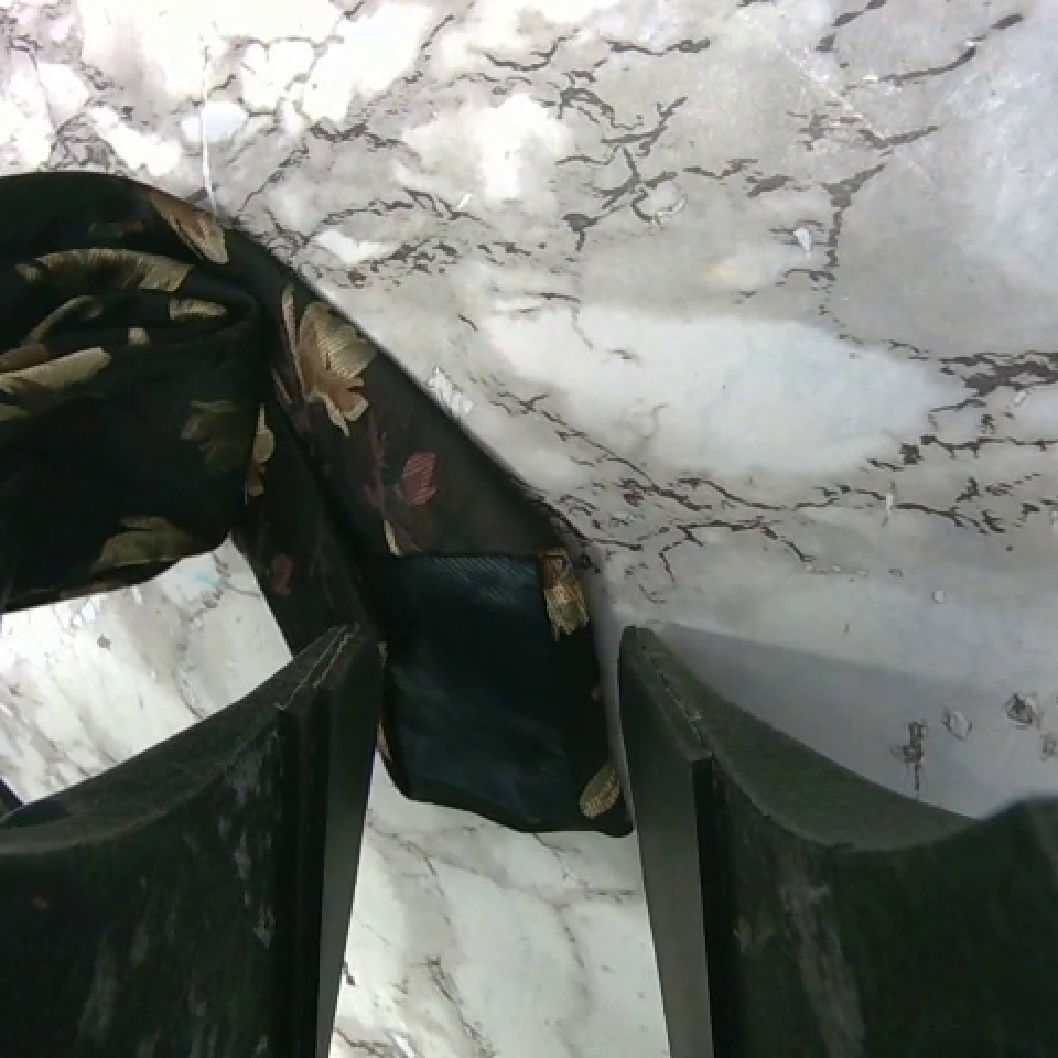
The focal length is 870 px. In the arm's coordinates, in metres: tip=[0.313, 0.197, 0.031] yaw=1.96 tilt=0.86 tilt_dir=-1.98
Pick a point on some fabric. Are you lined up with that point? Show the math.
Fabric: pixel (73, 325)
Where the gripper would land if it went straight down: (530, 630)
Offset right in the image ≈ -0.091 m
Offset up in the image ≈ 0.053 m
Image right, in the arm's axes = (cos(yaw), sin(yaw)) = (cos(1.96), sin(1.96)) = (-0.379, 0.925)
Image up, in the arm's axes = (-sin(yaw), cos(yaw)) = (-0.925, -0.379)
Move = offset right × image right + offset up × image up = -0.091 × (-0.379, 0.925) + 0.053 × (-0.925, -0.379) = (-0.015, -0.104) m
Target = tip + move = (0.313, 0.197) + (-0.015, -0.104) = (0.298, 0.093) m
Length of the move = √((-0.015)² + (-0.104)²) = 0.105 m
Lined up (within 0.02 m)? 0.105 ≥ 0.02, so no
